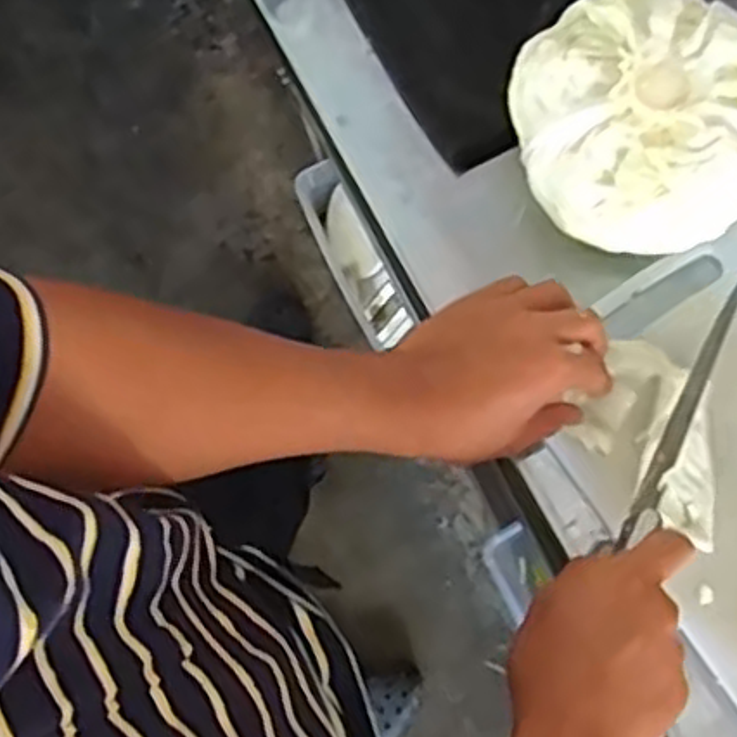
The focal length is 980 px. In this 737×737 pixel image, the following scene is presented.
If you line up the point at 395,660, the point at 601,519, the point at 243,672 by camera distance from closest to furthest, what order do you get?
the point at 243,672 → the point at 601,519 → the point at 395,660

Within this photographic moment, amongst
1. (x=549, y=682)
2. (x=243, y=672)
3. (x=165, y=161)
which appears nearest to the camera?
(x=243, y=672)

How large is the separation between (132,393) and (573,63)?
0.343 metres

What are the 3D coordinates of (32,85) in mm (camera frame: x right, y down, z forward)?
(-540, -456, 1575)

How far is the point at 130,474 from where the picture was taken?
41.3cm

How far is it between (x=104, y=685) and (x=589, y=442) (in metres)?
0.369

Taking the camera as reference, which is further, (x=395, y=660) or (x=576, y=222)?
(x=395, y=660)

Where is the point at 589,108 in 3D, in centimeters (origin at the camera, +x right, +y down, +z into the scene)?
(13.2, -15.6, 57.3)

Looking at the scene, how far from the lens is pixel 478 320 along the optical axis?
1.806ft

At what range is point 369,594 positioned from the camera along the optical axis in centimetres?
136.9

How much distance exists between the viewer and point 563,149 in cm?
58.0

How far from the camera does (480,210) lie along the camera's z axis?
65.5 cm

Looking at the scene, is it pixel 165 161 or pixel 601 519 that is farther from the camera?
pixel 165 161

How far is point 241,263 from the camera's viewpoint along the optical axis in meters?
1.482

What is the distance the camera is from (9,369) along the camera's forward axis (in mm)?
358

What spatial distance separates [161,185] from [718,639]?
45.63 inches

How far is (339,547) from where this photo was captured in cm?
139.5

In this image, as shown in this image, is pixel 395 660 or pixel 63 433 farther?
pixel 395 660

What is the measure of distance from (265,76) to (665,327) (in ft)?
3.415

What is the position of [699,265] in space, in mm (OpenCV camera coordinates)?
(219, -68, 633)

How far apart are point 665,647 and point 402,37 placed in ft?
1.435

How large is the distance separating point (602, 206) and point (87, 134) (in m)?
1.159

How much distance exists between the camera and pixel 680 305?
62.6 centimetres
